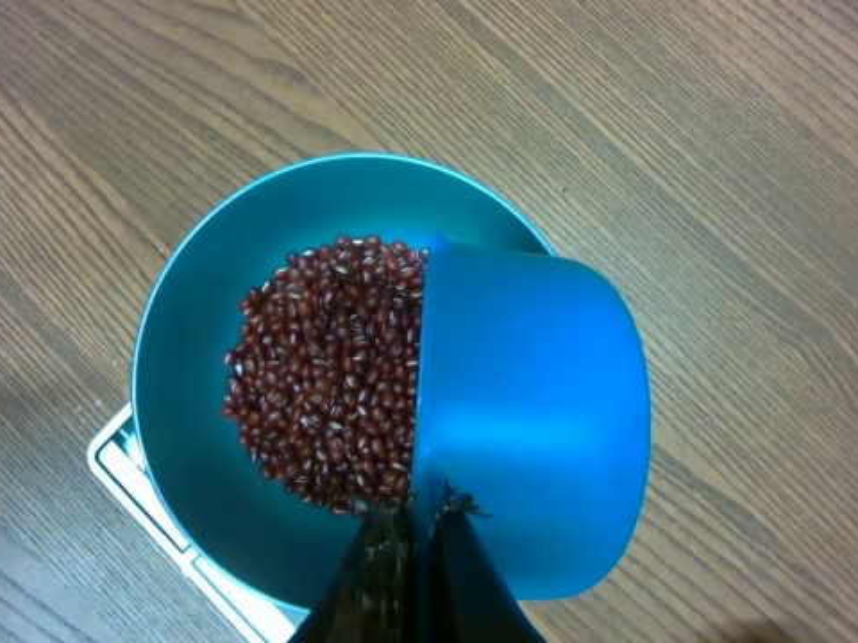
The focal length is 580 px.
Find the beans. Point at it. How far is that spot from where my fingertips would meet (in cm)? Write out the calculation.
Where the fingertips would meet: pixel (429, 531), depth ≈ 9.5 cm
Beans: pixel (328, 386), depth ≈ 25.7 cm
Forward = object depth − fingertip depth = 25.7 − 9.5 = 16.2 cm
Right of the fingertips ≈ -4.5 cm
Down from the fingertips ≈ -0.5 cm
Straight-line distance = √(forward² + right² + down²) = √(16.2² + (-4.5)² + (-0.5)²) = 16.8 cm
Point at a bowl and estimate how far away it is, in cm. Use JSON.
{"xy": [179, 374], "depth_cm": 23.2}
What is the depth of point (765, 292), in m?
0.32
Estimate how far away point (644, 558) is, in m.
0.31
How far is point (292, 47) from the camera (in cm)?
32.1
